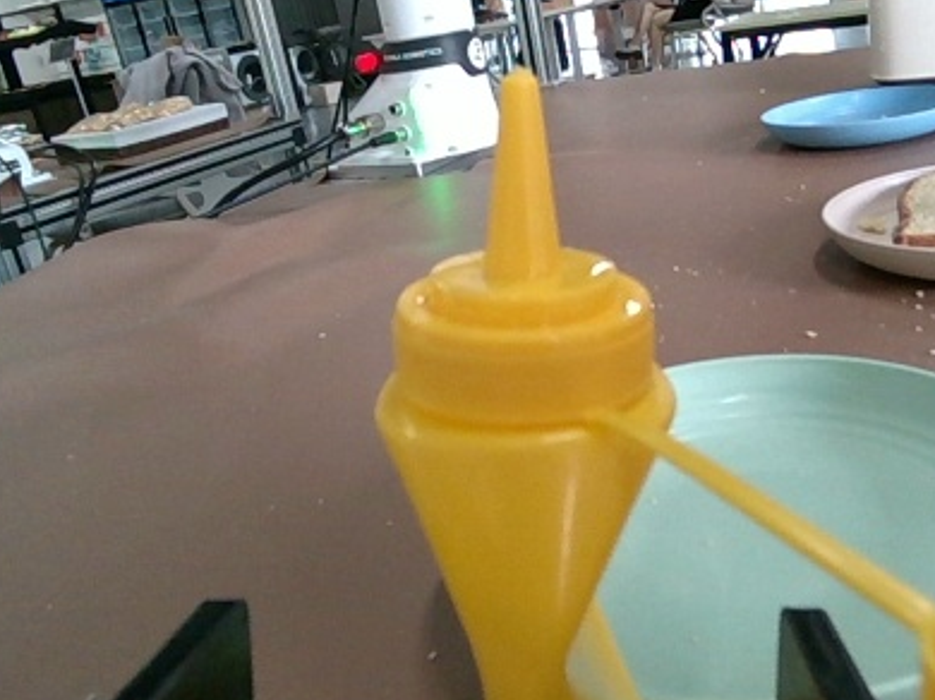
Measured left/right from the fingertips, the upright yellow sauce bottle seen at x=533, y=502 sits 0.4 centimetres right.
The estimated depth of the upright yellow sauce bottle seen at x=533, y=502 from the camera is 12.4 centimetres.
